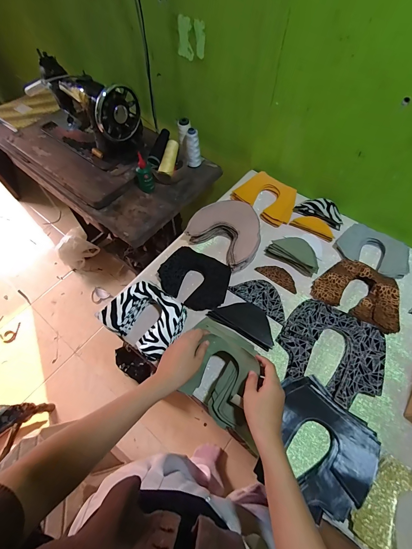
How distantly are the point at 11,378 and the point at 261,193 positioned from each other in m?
1.362

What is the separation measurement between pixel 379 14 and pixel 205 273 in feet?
1.790

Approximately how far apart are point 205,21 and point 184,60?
0.386 feet

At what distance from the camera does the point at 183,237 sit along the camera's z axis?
686 mm

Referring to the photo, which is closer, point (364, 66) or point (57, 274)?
point (364, 66)

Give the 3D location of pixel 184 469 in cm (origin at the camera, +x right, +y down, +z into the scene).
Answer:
(-4.2, 38.1, 51.8)

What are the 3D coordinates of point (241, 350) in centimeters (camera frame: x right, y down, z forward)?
(6.7, 14.3, 49.6)

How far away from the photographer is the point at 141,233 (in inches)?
28.64

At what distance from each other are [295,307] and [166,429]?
855 mm

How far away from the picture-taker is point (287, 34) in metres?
0.526

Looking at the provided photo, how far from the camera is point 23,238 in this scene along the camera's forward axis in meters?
1.661

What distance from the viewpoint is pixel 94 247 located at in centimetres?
146.5

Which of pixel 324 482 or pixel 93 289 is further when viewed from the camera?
pixel 93 289

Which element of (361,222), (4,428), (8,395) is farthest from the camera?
(8,395)

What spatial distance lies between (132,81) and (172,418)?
1.289 meters

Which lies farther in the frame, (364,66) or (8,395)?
(8,395)

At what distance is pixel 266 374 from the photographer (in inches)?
17.22

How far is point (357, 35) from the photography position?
46.1 centimetres

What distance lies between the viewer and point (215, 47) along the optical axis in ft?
2.106

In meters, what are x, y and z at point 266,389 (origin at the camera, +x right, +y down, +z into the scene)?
(0.095, 0.182, 0.419)

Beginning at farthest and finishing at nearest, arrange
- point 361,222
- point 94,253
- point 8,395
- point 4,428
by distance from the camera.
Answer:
point 94,253 > point 8,395 > point 4,428 > point 361,222

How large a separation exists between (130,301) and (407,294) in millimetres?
615

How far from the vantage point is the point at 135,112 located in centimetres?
73.8
